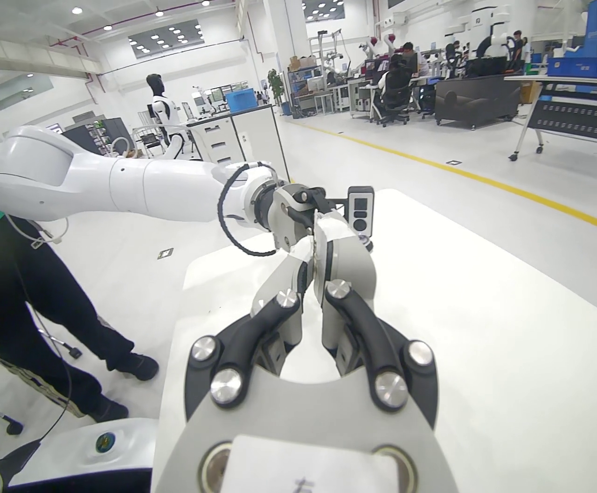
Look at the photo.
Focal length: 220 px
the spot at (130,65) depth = 17.6 ft
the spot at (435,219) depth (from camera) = 1.6 ft
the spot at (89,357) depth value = 3.8 ft
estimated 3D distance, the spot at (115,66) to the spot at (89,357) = 24.7 ft
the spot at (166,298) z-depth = 5.0 ft
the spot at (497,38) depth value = 10.7 ft
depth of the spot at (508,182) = 6.4 ft
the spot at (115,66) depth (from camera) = 17.4 ft
